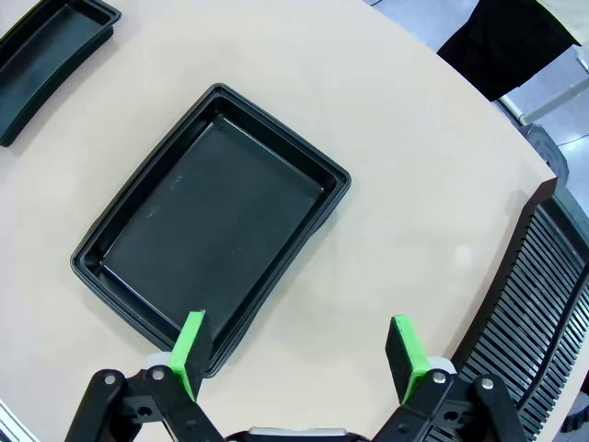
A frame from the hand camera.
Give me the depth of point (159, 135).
approximately 27 centimetres

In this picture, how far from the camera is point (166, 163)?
approximately 25 centimetres

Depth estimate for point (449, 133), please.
approximately 31 centimetres

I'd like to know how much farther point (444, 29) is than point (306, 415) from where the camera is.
approximately 124 centimetres

